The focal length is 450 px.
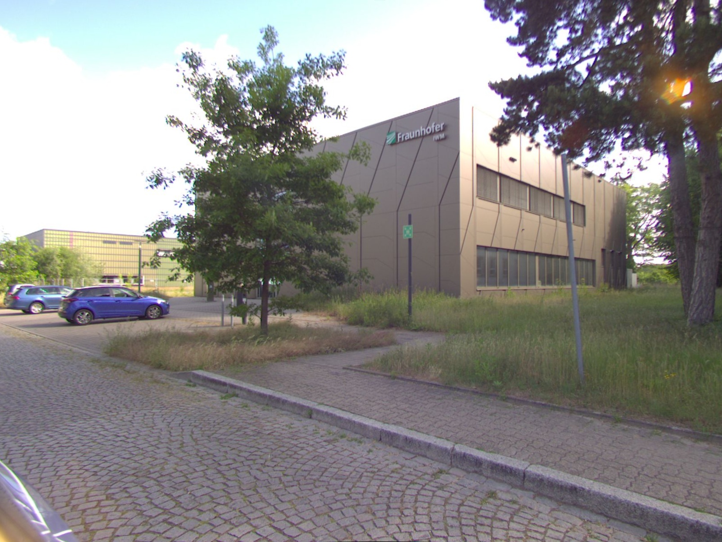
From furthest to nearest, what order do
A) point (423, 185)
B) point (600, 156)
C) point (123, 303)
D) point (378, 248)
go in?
1. point (378, 248)
2. point (423, 185)
3. point (123, 303)
4. point (600, 156)

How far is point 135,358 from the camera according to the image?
31.5 ft

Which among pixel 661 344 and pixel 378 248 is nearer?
pixel 661 344

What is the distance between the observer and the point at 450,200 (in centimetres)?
2154

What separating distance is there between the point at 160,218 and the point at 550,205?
86.3 ft

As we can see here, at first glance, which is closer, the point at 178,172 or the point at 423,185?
the point at 178,172

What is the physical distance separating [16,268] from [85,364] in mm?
31743

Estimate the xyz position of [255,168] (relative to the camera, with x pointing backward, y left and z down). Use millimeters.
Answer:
(-8504, 1959, -1859)

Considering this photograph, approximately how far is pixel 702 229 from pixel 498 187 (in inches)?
562

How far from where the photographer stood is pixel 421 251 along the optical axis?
22.7 metres

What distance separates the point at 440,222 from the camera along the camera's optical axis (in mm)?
22023

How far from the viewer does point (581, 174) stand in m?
10.4

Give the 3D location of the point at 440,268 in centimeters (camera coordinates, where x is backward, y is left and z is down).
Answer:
(-2196, -390, -14)

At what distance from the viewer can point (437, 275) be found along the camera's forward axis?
72.6ft

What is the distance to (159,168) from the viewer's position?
31.1 feet

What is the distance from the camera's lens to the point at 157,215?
31.7 ft

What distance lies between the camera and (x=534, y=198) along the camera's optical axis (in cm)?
2785

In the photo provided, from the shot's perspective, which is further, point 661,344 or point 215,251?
point 215,251

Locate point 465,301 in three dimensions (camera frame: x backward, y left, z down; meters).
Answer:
(-19.01, -4.49, 1.26)

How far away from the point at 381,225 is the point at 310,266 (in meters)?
14.4

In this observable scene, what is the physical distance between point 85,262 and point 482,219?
66747 mm

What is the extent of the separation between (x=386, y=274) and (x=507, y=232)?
719 cm

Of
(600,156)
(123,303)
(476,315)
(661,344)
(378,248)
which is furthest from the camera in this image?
(378,248)
